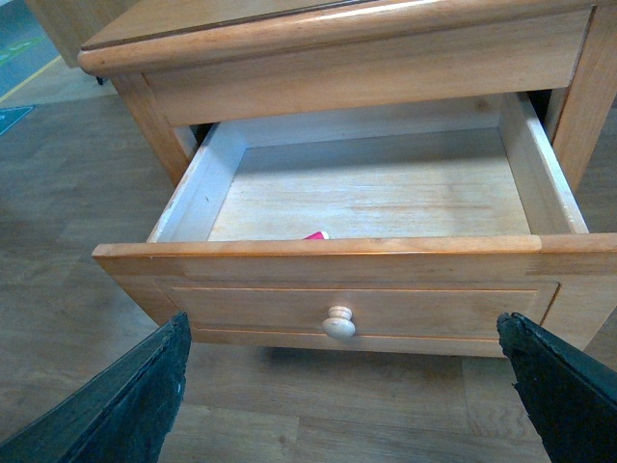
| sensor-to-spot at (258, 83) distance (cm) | 35.0 |
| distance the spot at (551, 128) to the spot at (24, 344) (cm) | 98.8 |
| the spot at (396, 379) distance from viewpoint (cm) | 58.5 |
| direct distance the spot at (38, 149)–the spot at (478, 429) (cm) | 164.1 |
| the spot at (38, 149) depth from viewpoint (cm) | 141.6 |
